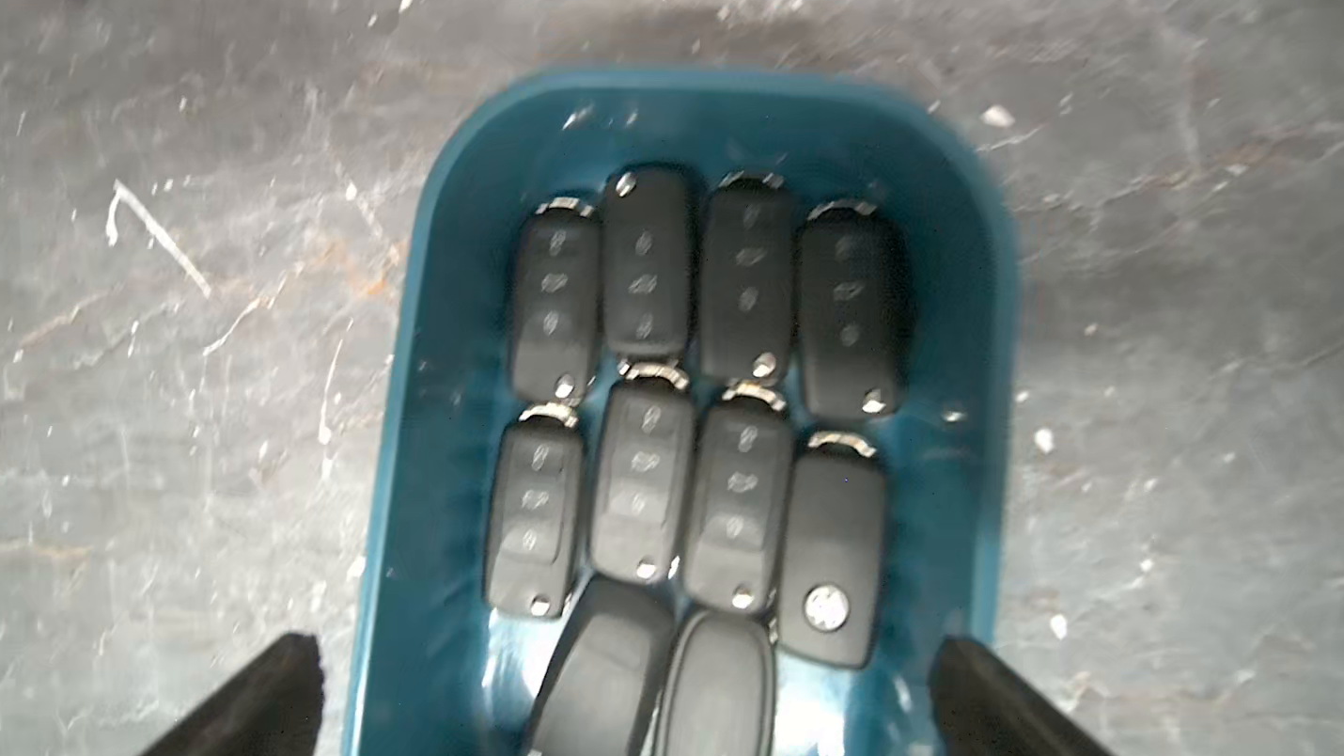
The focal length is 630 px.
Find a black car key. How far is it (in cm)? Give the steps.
Location: (829, 593)
Edges: (784, 543), (883, 554)
Size in the image = sqrt((883 - 784)^2 + (554 - 543)^2) = 100 px
True size: about 3.1 cm
Depth = focal length * true size / size in the image = 630 * 3.1 / 100 = 19.5 cm
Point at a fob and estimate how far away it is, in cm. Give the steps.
Location: (747, 248)
Edges: (700, 280), (793, 280)
Size in the image = 793 - 700 = 93 px
True size: about 3.1 cm
Depth = focal length * true size / size in the image = 630 * 3.1 / 93 = 21.0 cm
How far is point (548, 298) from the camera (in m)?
0.23
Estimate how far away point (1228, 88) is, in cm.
21.1
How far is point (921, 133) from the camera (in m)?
0.17
